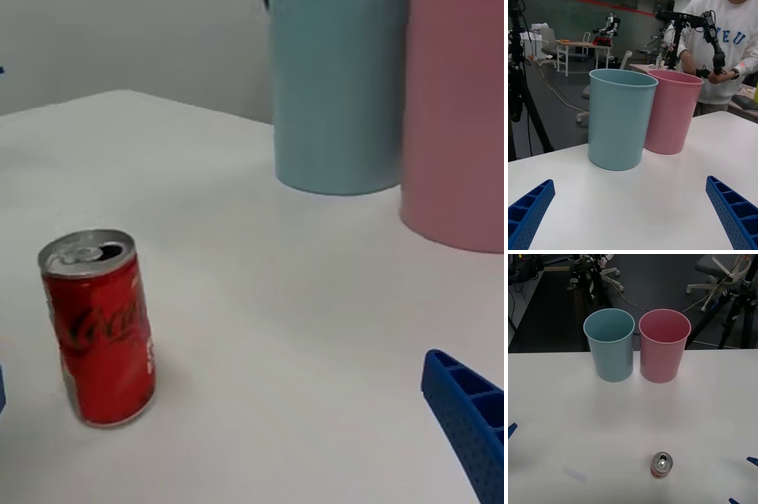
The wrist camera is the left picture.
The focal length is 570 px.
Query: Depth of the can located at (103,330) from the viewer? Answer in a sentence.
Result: The camera is separated from the can located at (103,330) by 294 millimetres.
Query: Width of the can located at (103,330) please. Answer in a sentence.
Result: The can located at (103,330) measures 50 millimetres across.
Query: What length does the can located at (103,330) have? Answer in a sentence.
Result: A ruler laid along the can located at (103,330) would read about 112 millimetres.
